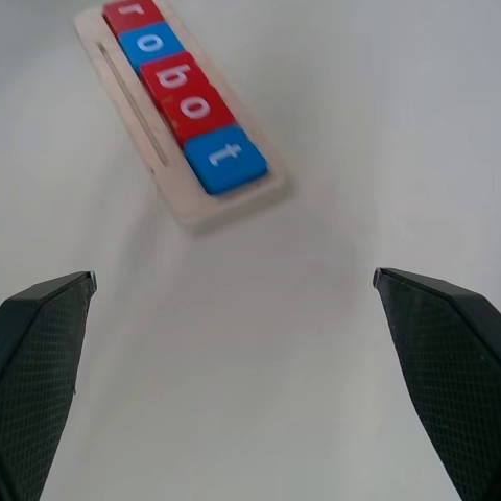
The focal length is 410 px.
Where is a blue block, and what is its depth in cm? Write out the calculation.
Pixel: (224, 159)
Opposite edges: (194, 171), (254, 146)
Size in pixels = √((254 - 194)² + (171 - 146)²) = 65 px
True size ≈ 3.5 cm
Depth = focal length · true size / size in pixels = 410 · 3.5 / 65 = 22.1 cm
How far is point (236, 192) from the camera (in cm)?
21.5
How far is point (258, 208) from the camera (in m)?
0.211
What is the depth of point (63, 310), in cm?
8.3
